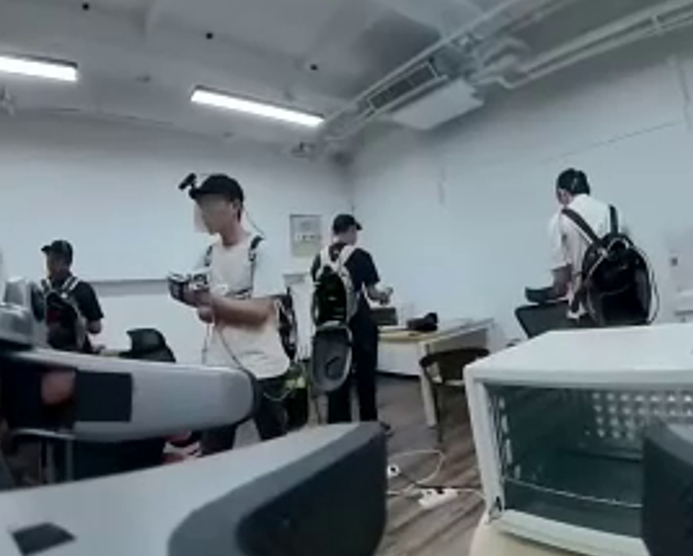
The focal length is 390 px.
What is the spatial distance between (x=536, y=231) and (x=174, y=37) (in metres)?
3.73

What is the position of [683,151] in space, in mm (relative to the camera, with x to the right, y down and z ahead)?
(2309, -896, 1944)

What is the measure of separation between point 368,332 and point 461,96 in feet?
7.33

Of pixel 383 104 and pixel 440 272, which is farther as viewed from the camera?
pixel 440 272

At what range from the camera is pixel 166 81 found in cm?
389.9

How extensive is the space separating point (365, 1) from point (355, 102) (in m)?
1.00

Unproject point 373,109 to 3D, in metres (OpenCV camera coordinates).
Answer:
(0.197, -1.665, 3.762)

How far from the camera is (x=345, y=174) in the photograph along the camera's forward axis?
5434 mm

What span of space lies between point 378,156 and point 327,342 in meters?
2.92

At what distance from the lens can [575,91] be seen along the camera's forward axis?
266.1 centimetres

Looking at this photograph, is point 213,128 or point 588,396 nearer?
point 588,396

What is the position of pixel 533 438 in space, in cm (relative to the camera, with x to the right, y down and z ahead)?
(29.1, 27.8, 57.9)

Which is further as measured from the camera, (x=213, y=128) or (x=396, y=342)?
(x=213, y=128)

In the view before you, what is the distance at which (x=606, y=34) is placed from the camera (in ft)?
6.38

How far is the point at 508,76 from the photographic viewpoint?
2793mm

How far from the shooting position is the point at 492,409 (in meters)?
0.54

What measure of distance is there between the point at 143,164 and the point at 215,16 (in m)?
1.95

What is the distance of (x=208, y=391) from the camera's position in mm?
177

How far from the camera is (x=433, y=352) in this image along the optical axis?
3.00m

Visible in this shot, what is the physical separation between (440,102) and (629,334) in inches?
132.87

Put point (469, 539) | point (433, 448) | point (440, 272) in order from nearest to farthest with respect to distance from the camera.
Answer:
point (469, 539), point (433, 448), point (440, 272)

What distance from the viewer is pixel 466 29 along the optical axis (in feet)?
7.86

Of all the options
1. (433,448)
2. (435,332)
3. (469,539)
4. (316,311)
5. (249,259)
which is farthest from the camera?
(435,332)
